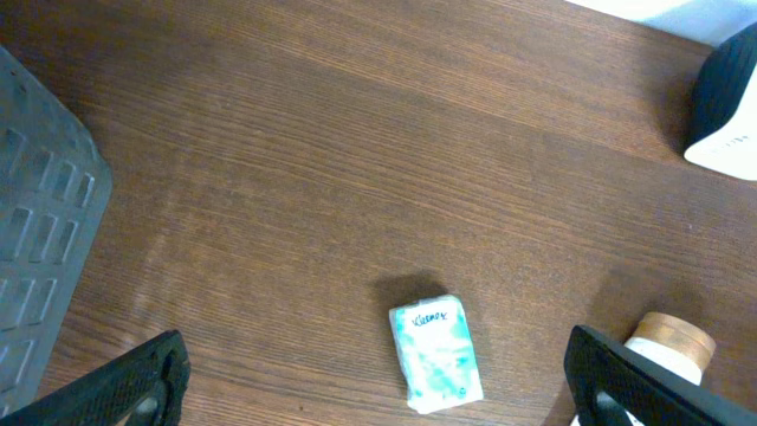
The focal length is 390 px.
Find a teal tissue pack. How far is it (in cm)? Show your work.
Position in the image: (429, 324)
Opposite edges: (400, 362), (472, 346)
Size in the image = √((472 - 400)² + (362 - 346)²) = 74 px
Physical size ≈ 5.4 cm
Depth = focal length × physical size / size in the image = 390 × 5.4 / 74 = 28.5 cm
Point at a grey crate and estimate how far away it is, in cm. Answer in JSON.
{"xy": [56, 181], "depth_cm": 21.7}
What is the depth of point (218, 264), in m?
0.297
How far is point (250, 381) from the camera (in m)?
0.283
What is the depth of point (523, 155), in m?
0.349
